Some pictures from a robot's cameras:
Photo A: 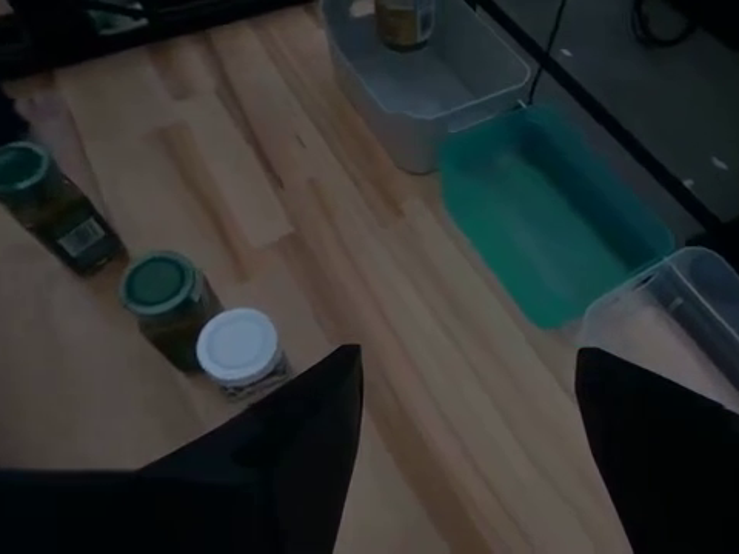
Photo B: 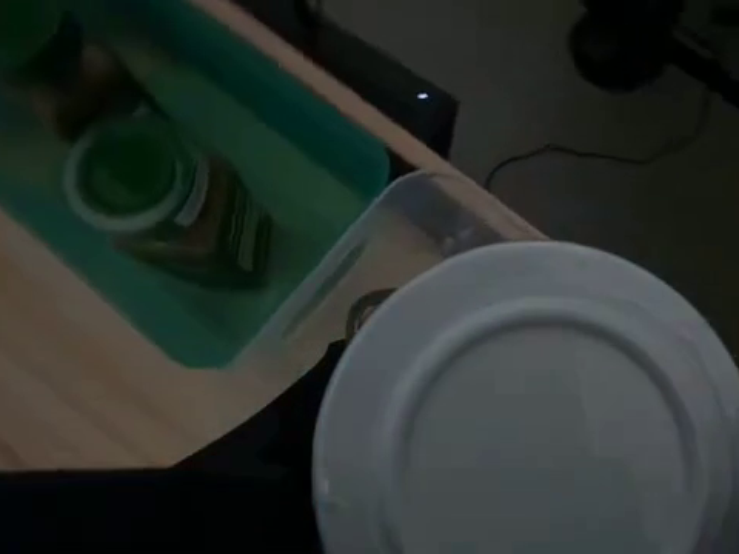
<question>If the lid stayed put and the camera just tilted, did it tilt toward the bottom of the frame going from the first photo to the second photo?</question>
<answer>yes</answer>
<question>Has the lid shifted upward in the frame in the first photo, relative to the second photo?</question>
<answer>no</answer>
